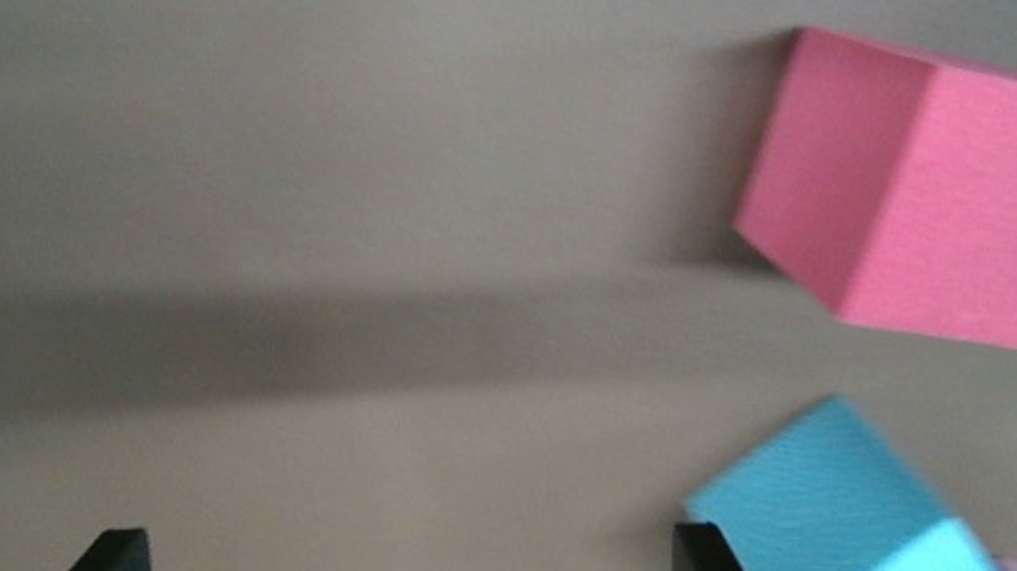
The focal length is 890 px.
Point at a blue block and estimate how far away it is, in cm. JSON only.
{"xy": [842, 535], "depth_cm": 23.9}
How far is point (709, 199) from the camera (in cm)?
24.6
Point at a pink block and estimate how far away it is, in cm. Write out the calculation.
Position in the image: (942, 197)
Opposite edges: (918, 332), (982, 68)
Size in pixels = √((982 − 918)² + (332 − 68)²) = 272 px
Actual size ≈ 6.0 cm
Distance = focal length × actual size / size in pixels = 890 × 6.0 / 272 = 19.6 cm
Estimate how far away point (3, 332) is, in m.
0.234
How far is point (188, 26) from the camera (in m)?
0.213
